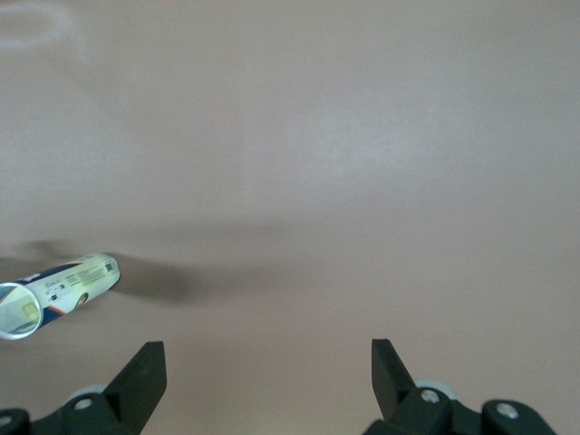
Query: What is the depth value of the surface at (193, 155) (centimeters)?
Result: 62.5 cm
Query: At what distance from the camera does the surface at (437, 330) appear (centimeters)?
Result: 64.5 cm
Query: distance from camera to the can at pixel (54, 285) (centimeters)?
Result: 49.1 cm
Query: The surface at (314, 26) — depth (centimeters)?
Result: 59.2 cm
Query: How far away from the viewer does the surface at (192, 269) sit (centimeters)?
Result: 65.0 cm
Query: Tell me how far into the scene the surface at (546, 15) sits, measured from the camera. I need it in centimeters.
Result: 57.4 cm
Query: I'd like the distance from the camera to the surface at (138, 311). I need it in centimeters.
Result: 66.4 cm
